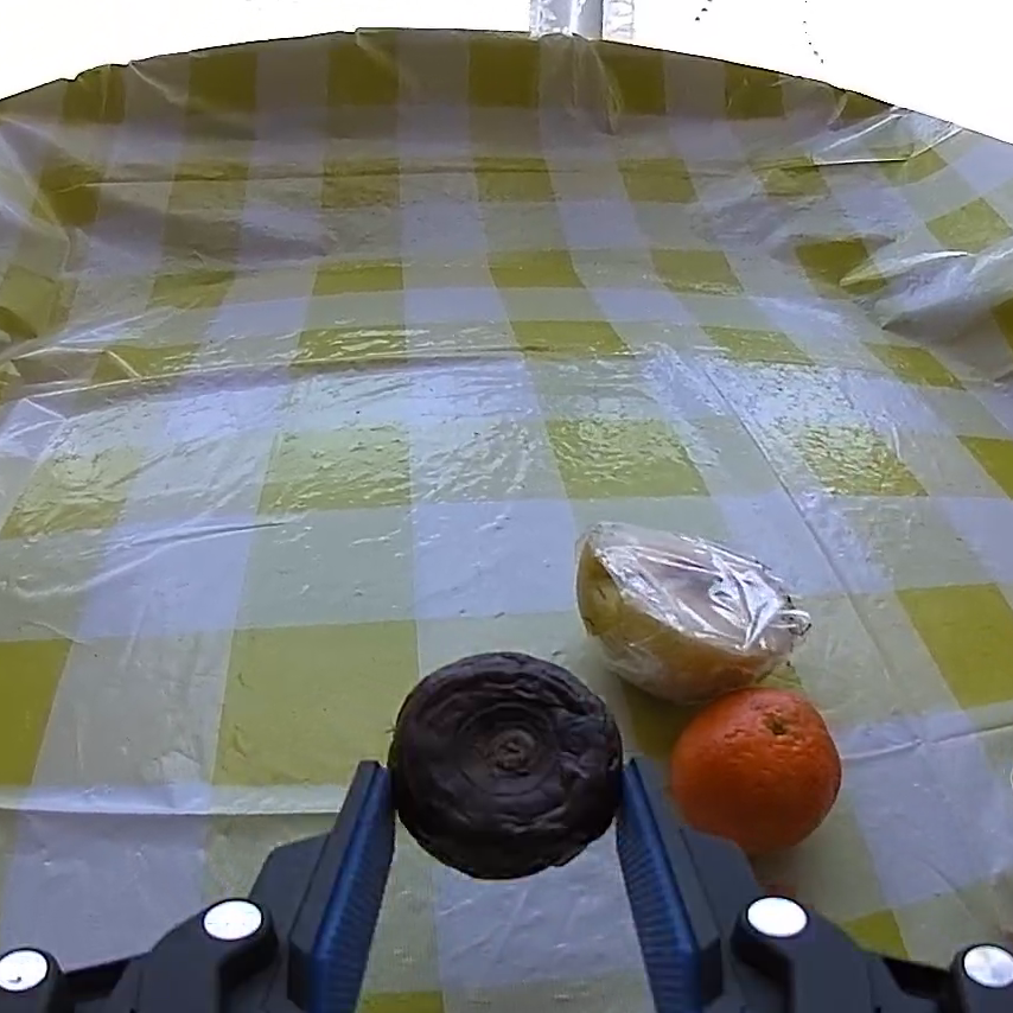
width of the plastic-wrapped yellow fruit @ (686, 617)?
[A] 1.4 cm [B] 5.8 cm [C] 2.2 cm [D] 3.6 cm

[B]

width of the dark wrinkled round fruit @ (508, 756)?
[A] 14.5 cm [B] 7.5 cm [C] 28.3 cm [D] 3.8 cm

[D]

